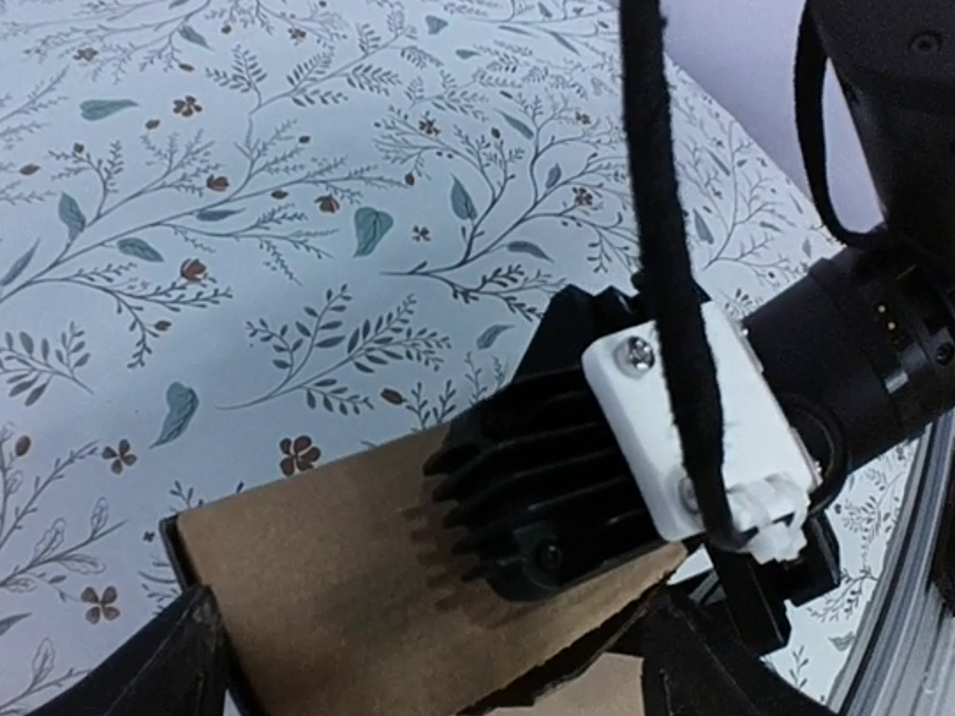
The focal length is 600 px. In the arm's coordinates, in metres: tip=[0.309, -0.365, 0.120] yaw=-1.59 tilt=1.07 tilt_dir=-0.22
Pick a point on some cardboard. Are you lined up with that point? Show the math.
Cardboard: at (363, 642)
Spot straight below the gripper: (418, 629)
Gap right in the image ≈ -0.010 m
Gap up in the image ≈ -0.003 m
Image right, in the arm's axes = (cos(yaw), sin(yaw)) = (cos(-1.59), sin(-1.59)) = (-0.019, -1.000)
Image up, in the arm's axes = (-sin(yaw), cos(yaw)) = (1.000, -0.019)
Move = gap right · image right + gap up · image up = -0.010 · (-0.019, -1.000) + (-0.003) · (1.000, -0.019) = (-0.003, 0.010) m
Target = tip + move = (0.309, -0.365) + (-0.003, 0.010) = (0.306, -0.355) m
Length of the move = √((-0.003)² + 0.010²) = 0.010 m
Lined up (within 0.02 m)? 0.010 < 0.02, so yes
